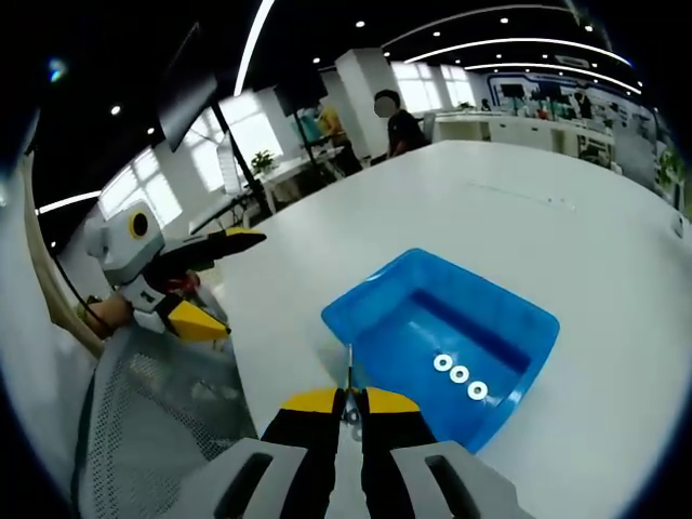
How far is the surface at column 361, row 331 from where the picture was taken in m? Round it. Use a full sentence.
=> From where the picture was taken, the surface at column 361, row 331 is about 0.23 meters away.
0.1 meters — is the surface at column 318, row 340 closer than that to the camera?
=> no
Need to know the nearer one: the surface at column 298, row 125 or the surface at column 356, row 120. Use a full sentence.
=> Measured from the camera, the closer of the surface at column 298, row 125 and the surface at column 356, row 120 is the surface at column 298, row 125.
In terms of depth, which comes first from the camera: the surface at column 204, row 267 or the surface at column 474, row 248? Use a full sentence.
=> Depth-wise, of the surface at column 204, row 267 and the surface at column 474, row 248, the nearer is the surface at column 204, row 267.
